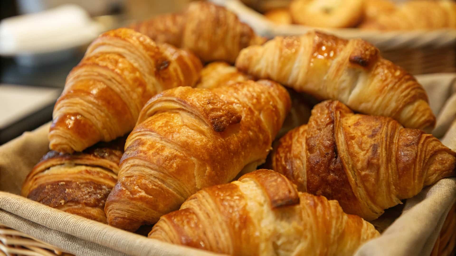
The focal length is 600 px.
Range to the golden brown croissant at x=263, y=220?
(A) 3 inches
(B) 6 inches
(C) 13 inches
C
